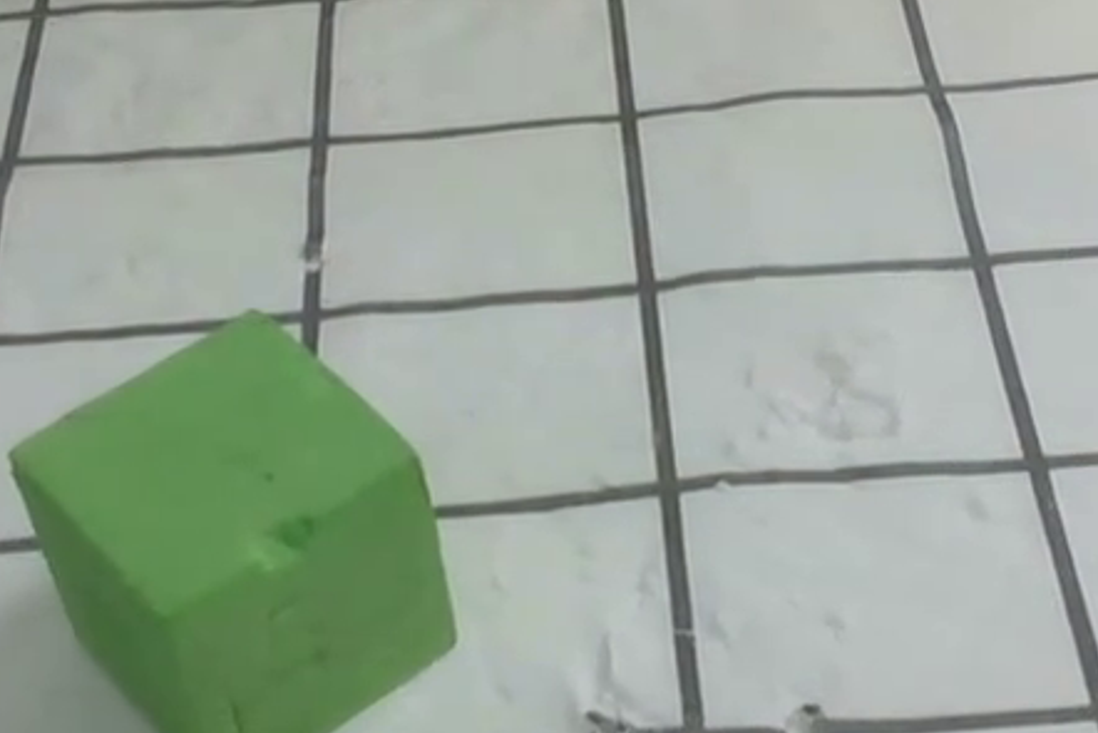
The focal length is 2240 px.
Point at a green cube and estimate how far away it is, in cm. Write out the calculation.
Location: (232, 552)
Opposite edges: (130, 379), (364, 712)
Size in the image = √((364 - 130)² + (712 - 379)²) = 407 px
Real size ≈ 4.5 cm
Distance = focal length × real size / size in the image = 2240 × 4.5 / 407 = 24.8 cm
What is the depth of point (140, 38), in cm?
35.3
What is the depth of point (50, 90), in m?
0.345
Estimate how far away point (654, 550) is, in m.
0.270
